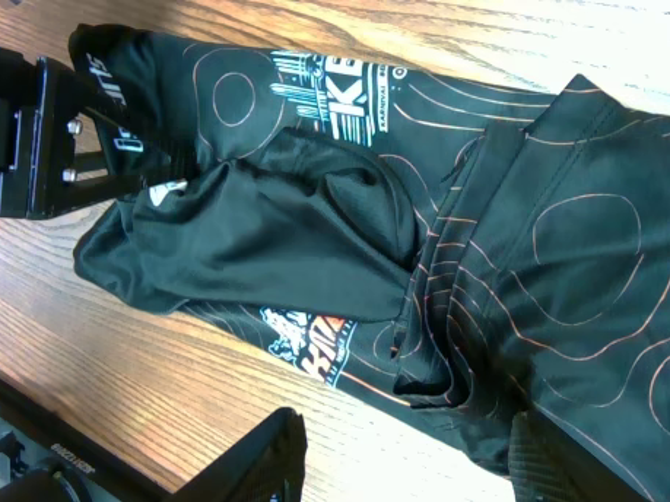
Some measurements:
> What's the sideways correction so the jaws line up with the fabric at <587, 261>?
3.1 inches to the right
> How much further along its pointing direction must the tool tip go to reach the level of the fabric at <587, 261>?
4.7 inches
